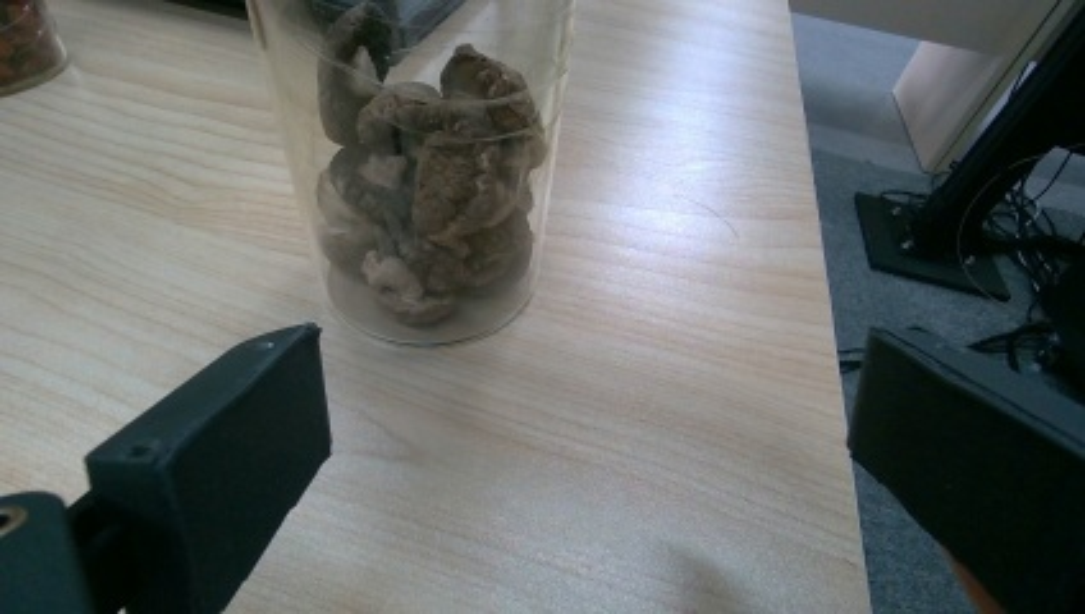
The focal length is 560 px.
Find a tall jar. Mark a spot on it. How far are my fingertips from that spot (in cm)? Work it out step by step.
Where the fingertips would meet: at (584, 349), depth ≈ 11.2 cm
Tall jar: at (420, 83), depth ≈ 10.3 cm
Ahead = object depth − fingertip depth = 10.3 − 11.2 = -0.9 cm
Right of the fingertips ≈ -3.1 cm
Down from the fingertips ≈ -5.0 cm
Total distance = √(ahead² + right² + down²) = √((-0.9)² + (-3.1)² + (-5.0)²) = 6.0 cm
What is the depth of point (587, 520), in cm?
12.2
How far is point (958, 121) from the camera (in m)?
1.495
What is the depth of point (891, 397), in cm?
8.4
